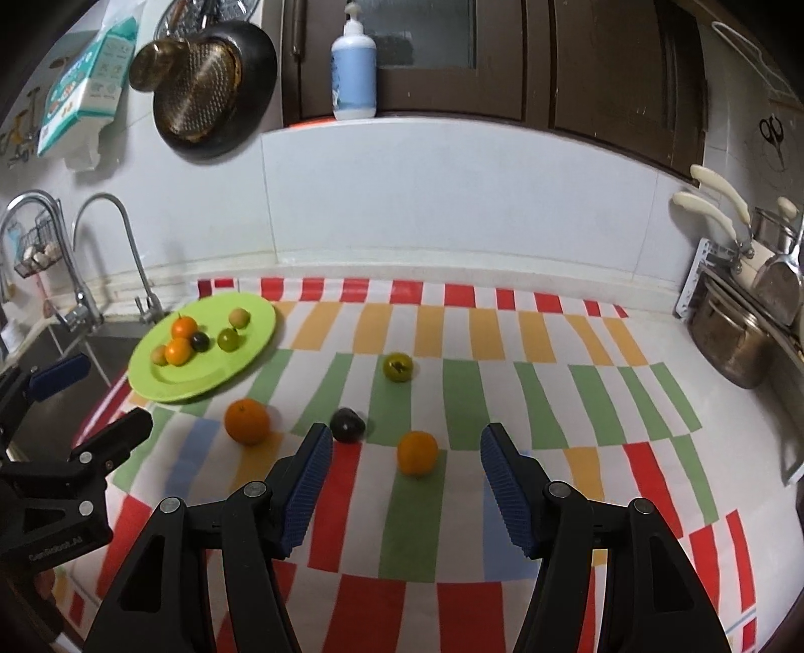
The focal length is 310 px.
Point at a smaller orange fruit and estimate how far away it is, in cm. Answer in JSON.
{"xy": [416, 452], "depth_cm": 21.3}
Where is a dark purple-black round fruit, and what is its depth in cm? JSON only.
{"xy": [347, 425], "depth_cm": 23.3}
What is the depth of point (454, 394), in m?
0.291
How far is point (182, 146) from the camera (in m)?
0.289
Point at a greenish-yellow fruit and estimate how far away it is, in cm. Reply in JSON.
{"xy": [397, 367], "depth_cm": 29.2}
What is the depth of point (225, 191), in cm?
36.8
